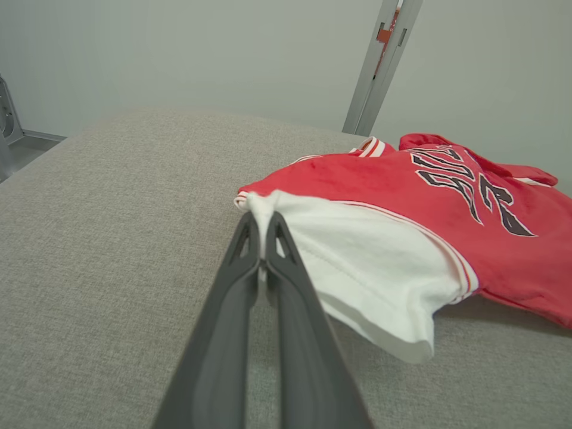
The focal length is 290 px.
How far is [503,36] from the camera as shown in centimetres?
62.0

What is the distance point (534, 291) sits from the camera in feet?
0.702

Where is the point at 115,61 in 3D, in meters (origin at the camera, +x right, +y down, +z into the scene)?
(-0.435, -0.395, 0.677)

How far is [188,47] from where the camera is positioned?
655mm

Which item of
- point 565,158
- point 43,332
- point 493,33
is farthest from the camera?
point 565,158

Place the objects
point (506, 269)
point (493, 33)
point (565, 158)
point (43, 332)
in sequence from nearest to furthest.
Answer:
point (43, 332), point (506, 269), point (493, 33), point (565, 158)

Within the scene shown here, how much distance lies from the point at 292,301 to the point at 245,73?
724 millimetres

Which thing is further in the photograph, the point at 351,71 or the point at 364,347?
the point at 351,71

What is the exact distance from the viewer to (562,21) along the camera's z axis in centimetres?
59.6

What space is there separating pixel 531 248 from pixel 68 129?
1.056 metres

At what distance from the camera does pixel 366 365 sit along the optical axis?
0.593ft

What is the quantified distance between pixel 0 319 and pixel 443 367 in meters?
0.271

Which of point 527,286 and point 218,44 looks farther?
point 218,44

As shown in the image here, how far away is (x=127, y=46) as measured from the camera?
25.84 inches

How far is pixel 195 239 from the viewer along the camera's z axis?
0.723ft

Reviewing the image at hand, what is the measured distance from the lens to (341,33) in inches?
24.92

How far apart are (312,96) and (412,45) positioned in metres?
0.234

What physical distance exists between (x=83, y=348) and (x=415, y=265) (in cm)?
18.7

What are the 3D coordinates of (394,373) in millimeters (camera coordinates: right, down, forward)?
(64, 95, 181)

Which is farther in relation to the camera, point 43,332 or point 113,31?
point 113,31

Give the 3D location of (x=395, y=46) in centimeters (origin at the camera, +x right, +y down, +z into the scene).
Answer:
(23.9, -36.9, 64.3)

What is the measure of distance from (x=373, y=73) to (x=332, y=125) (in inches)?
5.85

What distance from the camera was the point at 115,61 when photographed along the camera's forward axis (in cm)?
67.7
